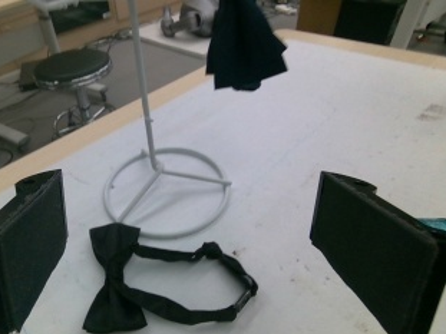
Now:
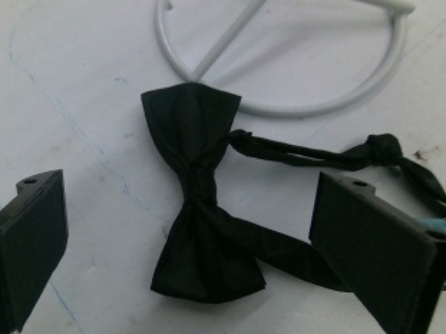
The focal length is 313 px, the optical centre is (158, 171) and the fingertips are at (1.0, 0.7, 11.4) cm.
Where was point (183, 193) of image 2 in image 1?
[105, 276]
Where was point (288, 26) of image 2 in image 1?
[172, 193]
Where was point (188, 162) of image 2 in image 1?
[108, 259]
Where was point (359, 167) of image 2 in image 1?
[198, 259]
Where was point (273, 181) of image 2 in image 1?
[157, 271]
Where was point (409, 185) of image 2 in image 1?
[228, 269]
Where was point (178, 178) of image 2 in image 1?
[104, 269]
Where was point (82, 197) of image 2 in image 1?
[53, 285]
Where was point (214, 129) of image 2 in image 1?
[125, 244]
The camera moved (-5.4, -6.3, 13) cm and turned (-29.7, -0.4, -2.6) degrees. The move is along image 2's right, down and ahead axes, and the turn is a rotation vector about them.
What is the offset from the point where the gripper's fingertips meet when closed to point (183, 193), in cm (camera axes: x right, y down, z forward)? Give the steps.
Match in image 1: (105, 276)
Lens distortion: small
Corrected for the turn = (105, 276) rotated by (29.7, 0.4, 2.6) degrees = (108, 107)
Shift in y = 107 − 193 = -86 px
Pixels from centre = 107 − 171 = -64 px
Depth = (focal length × move down − pixels from centre × move ahead) ÷ shift = (313 × (-6.3) − (-64) × 13) ÷ (-86) = (-1971.9 − (-832)) ÷ (-86) = -1139.9 ÷ (-86) = 13.3 cm
Right of the camera = (x − centre x) × depth ÷ focal length = (183 − 158) × 13.3 ÷ 313 = 1.1 cm
Down from the camera = (y − centre y) × depth ÷ focal length = (193 − 171) × 13.3 ÷ 313 = 0.9 cm
Offset = (right, down, depth) − fingertips = (1.1, 0.9, 13.3) − (1.0, 0.7, 11.4) = (0.1, 0.2, 1.9) cm
Is that point where the fingertips would close? no
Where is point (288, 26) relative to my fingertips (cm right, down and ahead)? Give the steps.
Match in image 1: (172, 193)
Lens distortion: small
Corrected for the turn = (172, 193) rotated by (29.7, 0.4, 2.6) degrees = (179, 21)
Shift in x = 179 − 288 = -109 px
Pixels from centre = 179 − 158 = 21 px
Depth = (focal length × move right − pixels from centre × move ahead) ÷ shift = (313 × (-5.4) − 21 × 13) ÷ (-109) = (-1690.2 − 273) ÷ (-109) = -1963.2 ÷ (-109) = 18.0 cm
Right of the camera ≈ 7.6 cm
Down from the camera ≈ -8.5 cm
Offset = (right, down, depth) − fingertips = (7.6, -8.5, 18.0) − (1.0, 0.7, 11.4) = (6.6, -9.2, 6.6) cm
Is that point where the fingertips would close? no
